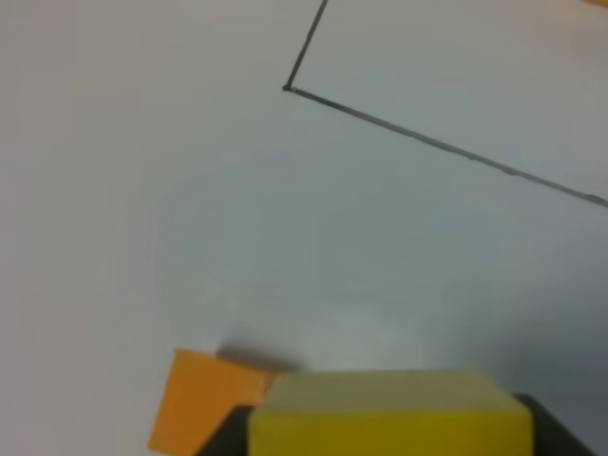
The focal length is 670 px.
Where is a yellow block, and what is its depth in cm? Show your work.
Location: (386, 448)
Endpoints: (249, 449), (531, 449)
Size in pixels = 531 - 249 = 282 px
Physical size ≈ 3.9 cm
Depth = focal length * physical size / size in pixels = 670 * 3.9 / 282 = 9.3 cm
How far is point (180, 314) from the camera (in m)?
0.312
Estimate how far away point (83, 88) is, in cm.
34.5
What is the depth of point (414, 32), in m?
0.313
